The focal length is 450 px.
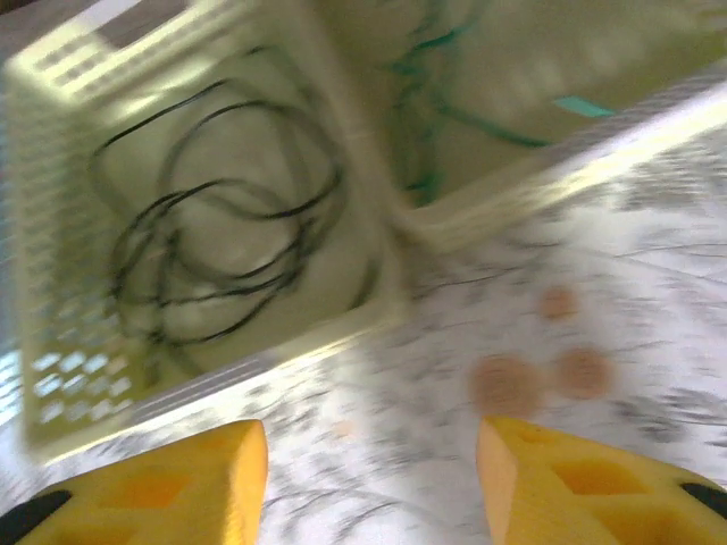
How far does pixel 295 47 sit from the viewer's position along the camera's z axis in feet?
1.108

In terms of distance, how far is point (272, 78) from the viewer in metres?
0.342

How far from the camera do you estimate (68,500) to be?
0.062 meters

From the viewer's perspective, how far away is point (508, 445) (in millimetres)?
76

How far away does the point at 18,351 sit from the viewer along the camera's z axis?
0.774 feet

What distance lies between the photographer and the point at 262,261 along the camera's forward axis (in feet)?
0.987

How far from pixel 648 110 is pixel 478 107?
12.6cm

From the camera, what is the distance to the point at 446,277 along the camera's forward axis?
0.265 meters

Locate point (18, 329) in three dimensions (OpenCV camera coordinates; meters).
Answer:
(-0.191, 0.032, 0.240)

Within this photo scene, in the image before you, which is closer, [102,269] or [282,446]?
[282,446]

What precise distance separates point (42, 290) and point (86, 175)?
0.386 ft

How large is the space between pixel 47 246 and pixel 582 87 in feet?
1.144

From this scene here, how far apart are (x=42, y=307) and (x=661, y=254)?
350 mm

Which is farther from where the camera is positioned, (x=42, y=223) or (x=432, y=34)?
(x=432, y=34)

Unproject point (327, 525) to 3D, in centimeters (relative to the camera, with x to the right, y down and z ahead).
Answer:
(-2.2, 14.2, 24.7)

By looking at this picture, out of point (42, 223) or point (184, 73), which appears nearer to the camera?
point (42, 223)

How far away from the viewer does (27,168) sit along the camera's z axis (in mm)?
291
